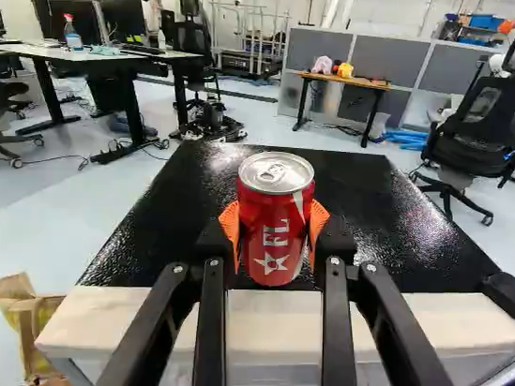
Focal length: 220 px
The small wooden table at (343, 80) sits 2.4 m from the camera.
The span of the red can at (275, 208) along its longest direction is 0.1 m.
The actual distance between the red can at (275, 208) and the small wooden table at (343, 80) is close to 2.6 m.
